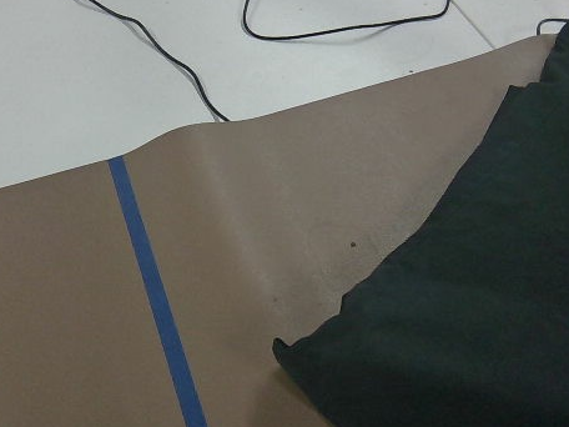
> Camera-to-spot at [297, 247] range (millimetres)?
approximately 353 mm
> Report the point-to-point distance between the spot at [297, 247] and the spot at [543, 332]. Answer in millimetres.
approximately 143 mm
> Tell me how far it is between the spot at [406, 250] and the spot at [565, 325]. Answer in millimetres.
approximately 94 mm
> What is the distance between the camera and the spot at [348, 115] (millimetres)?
approximately 412 mm
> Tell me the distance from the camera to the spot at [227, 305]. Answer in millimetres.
approximately 331 mm
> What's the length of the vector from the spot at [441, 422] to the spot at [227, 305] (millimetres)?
approximately 126 mm
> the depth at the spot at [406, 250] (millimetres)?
approximately 345 mm
